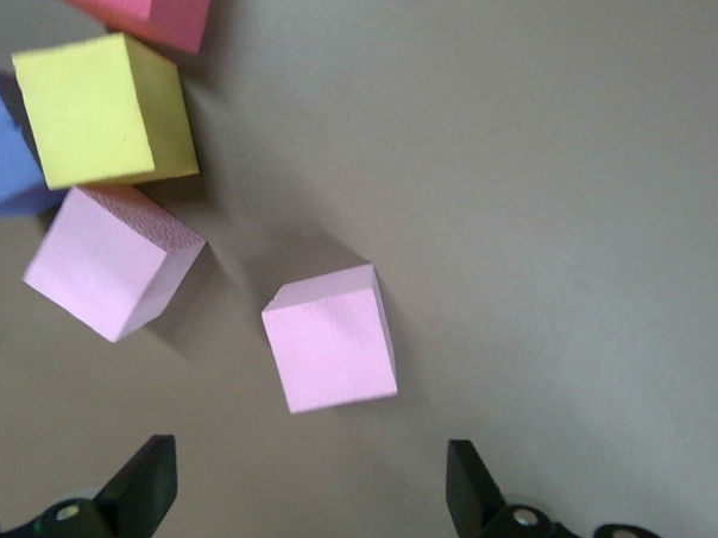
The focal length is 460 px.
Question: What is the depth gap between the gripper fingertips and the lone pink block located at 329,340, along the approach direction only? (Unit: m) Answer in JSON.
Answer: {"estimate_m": 0.075}

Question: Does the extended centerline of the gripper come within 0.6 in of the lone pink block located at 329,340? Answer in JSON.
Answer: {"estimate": false}

